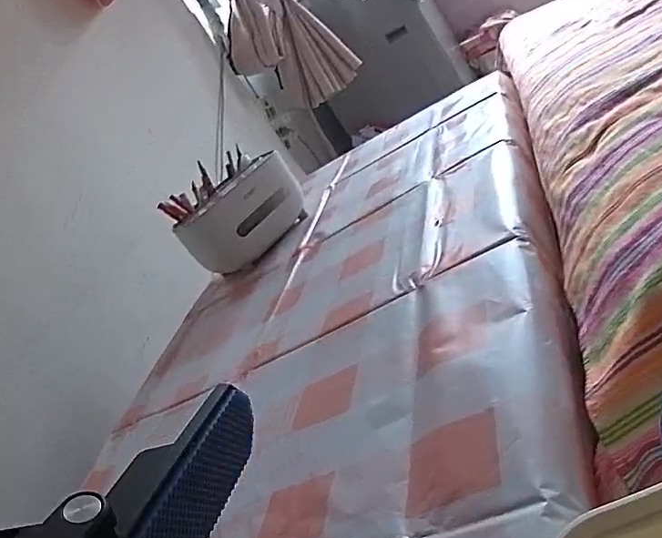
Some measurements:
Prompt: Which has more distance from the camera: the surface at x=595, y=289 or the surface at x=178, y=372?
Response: The surface at x=178, y=372 is the more distant one.

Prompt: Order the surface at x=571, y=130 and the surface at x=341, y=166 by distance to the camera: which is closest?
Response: The surface at x=571, y=130 is closer to the camera.

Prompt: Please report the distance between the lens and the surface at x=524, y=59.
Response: About 98.3 centimeters from the camera.

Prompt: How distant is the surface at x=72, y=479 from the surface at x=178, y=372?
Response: That's roughly 31.2 centimeters.

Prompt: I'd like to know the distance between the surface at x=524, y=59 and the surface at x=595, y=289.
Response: The distance is about 78.3 centimeters.

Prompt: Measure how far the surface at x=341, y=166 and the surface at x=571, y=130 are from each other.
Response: Roughly 58.3 centimeters.

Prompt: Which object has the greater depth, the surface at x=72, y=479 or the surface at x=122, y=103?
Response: The surface at x=122, y=103 is further away.

